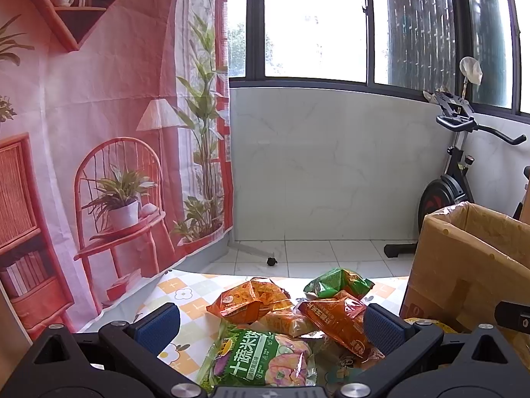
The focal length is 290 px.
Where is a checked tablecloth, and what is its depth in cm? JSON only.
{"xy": [184, 289], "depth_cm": 60.5}
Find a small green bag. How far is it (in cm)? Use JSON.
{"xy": [337, 282], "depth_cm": 51.1}
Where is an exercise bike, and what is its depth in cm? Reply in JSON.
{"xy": [453, 178], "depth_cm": 129.6}
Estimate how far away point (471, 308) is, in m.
0.351
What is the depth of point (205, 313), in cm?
53.7
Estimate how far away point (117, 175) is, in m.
0.890
